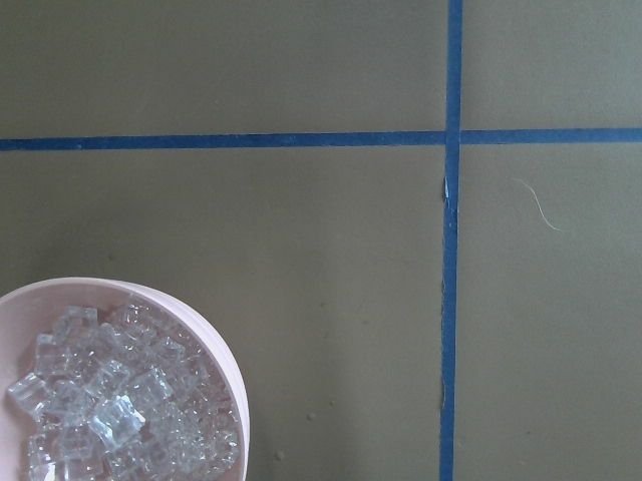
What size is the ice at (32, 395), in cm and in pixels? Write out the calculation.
Actual size ≈ 2.7 cm
Edge pixels: (18, 381), (44, 407)
Size in the image = √((44 - 18)² + (407 - 381)²) = 37 px
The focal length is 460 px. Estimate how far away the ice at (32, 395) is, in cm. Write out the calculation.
Depth = focal length × actual size / size in the image = 460 × 2.7 / 37 = 33.6 cm
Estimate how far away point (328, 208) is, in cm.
35.5
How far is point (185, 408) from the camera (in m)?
0.326
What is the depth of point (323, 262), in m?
0.358
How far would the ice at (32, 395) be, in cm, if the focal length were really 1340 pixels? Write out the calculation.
Depth = focal length × actual size / size in the image = 1340 × 2.7 / 37 = 97.8 cm
